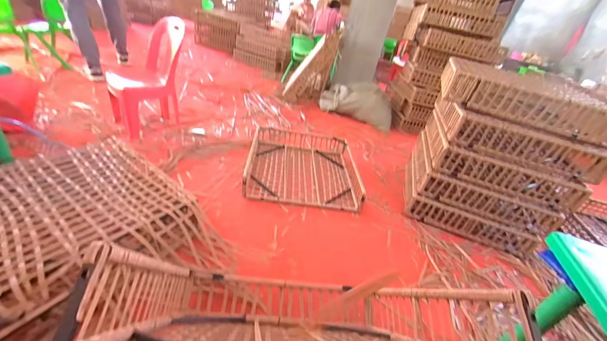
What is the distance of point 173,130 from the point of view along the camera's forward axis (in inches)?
84.64

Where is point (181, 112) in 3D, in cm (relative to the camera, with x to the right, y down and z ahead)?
(-112.5, -54.2, 246.6)

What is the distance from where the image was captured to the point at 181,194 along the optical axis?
121.0 centimetres

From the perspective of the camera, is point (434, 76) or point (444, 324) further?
point (434, 76)

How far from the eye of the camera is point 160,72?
80.95 inches

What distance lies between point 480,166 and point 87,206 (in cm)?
178.2

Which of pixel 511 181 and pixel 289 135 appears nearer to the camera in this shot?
pixel 511 181

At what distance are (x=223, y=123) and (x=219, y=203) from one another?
1124 millimetres

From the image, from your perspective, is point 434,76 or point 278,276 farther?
point 434,76

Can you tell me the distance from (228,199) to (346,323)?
33.63 inches

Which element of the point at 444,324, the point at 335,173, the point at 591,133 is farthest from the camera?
the point at 335,173

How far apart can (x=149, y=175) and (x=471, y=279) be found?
1.610m

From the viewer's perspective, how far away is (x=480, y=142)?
1279mm

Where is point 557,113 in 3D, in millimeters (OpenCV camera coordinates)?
(1106, -248, 1159)

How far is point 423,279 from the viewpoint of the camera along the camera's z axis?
3.894 feet

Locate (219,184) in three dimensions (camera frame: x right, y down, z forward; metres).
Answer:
(-0.496, 0.082, 1.571)

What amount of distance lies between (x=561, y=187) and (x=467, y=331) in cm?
80.4

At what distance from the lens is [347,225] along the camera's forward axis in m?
1.433

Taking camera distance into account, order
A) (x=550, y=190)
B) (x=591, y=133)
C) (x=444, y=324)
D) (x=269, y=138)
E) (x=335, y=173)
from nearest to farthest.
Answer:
(x=444, y=324), (x=591, y=133), (x=550, y=190), (x=335, y=173), (x=269, y=138)

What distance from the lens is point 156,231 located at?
1.028 metres

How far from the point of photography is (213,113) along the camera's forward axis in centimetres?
254.5

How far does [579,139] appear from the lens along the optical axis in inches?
45.70

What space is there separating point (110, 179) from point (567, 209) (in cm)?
214.2
